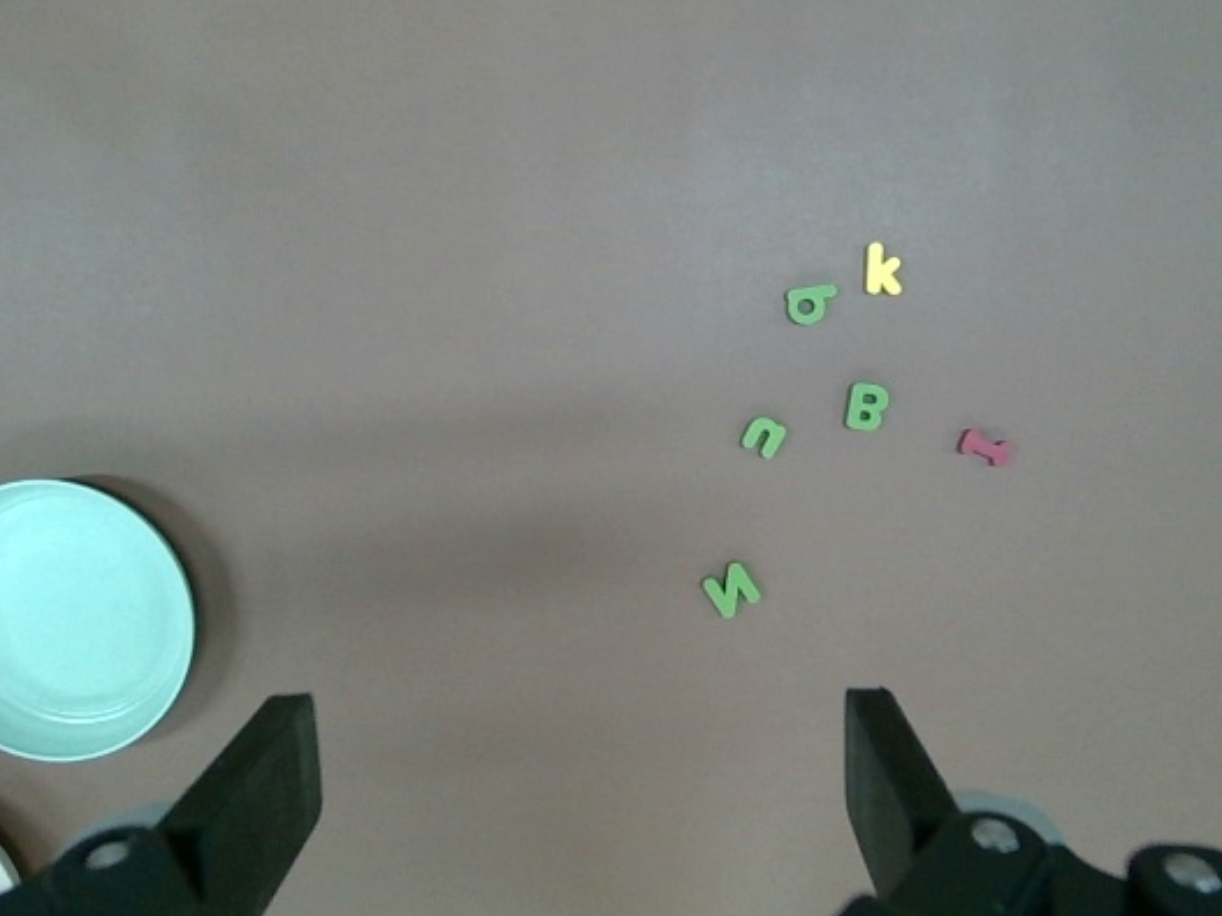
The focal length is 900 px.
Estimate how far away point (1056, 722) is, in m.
0.621
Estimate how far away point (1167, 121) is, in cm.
57.9
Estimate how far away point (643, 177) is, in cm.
59.4
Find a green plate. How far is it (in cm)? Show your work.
Pixel: (47, 601)
Edge pixels: (51, 481), (51, 759)
Size in the image = 759 - 481 = 278 px
Real size ≈ 19.6 cm
Depth = focal length · real size / size in the image = 900 · 19.6 / 278 = 63.5 cm
